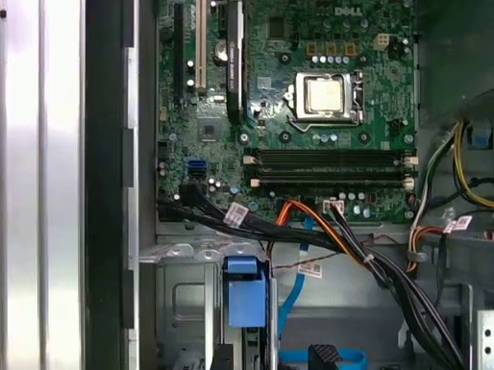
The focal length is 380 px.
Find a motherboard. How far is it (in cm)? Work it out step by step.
Position in the image: (287, 102)
Edges: (159, 101), (414, 101)
Apparent size = 414 − 159 = 255 px
Physical size ≈ 24.5 cm
Depth = focal length × physical size ÷ apparent size = 380 × 24.5 ÷ 255 = 36.5 cm
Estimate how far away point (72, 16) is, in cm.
37.6
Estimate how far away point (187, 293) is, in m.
0.37
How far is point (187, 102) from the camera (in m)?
0.36
